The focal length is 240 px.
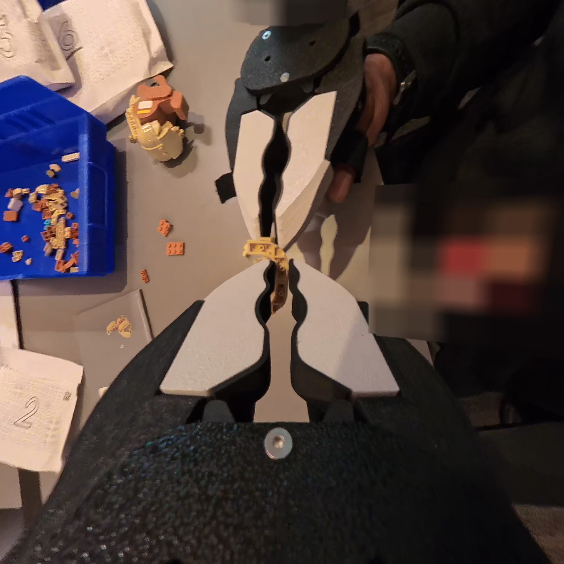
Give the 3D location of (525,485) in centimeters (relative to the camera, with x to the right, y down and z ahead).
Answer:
(29.0, 24.3, 28.2)

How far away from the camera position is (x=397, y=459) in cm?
4.7

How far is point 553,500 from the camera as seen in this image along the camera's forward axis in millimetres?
275

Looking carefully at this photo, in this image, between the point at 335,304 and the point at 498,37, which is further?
the point at 498,37

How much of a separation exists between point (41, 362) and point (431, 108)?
0.599m

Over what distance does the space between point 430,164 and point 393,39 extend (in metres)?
0.163

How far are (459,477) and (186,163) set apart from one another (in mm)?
363

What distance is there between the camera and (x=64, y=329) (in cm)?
35.5

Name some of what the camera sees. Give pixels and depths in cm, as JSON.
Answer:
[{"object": "grey table", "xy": [183, 189], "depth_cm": 30.9}, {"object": "blue bin", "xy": [97, 183], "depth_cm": 29.7}]

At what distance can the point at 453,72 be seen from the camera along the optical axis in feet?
0.694

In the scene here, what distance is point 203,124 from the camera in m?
0.305

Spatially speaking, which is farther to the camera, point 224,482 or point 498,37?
point 498,37

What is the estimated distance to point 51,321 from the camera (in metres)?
0.363

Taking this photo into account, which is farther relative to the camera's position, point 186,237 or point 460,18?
point 186,237

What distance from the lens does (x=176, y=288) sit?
30.6cm

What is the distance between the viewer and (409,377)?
67 millimetres

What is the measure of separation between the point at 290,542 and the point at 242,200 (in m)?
0.148

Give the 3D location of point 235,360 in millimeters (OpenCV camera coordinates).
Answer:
(-14, 23, 71)
